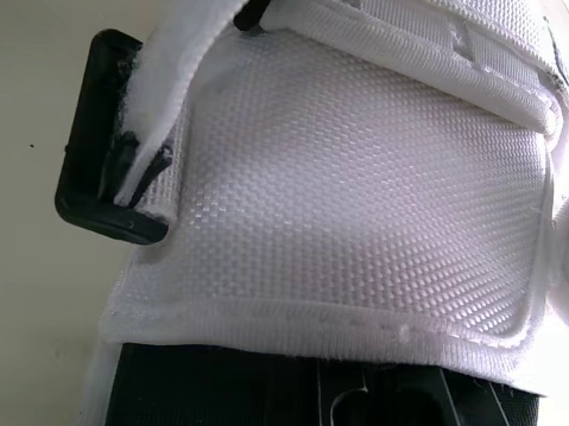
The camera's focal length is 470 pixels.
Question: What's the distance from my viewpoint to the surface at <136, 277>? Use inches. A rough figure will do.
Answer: 3

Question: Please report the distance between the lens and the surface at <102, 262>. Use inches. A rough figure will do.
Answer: 4

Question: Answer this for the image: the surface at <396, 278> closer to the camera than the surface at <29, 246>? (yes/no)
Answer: yes

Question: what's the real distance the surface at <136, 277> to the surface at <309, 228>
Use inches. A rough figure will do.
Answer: 1

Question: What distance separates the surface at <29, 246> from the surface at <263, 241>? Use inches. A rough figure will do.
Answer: 2

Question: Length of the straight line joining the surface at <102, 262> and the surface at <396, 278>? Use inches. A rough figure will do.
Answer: 2

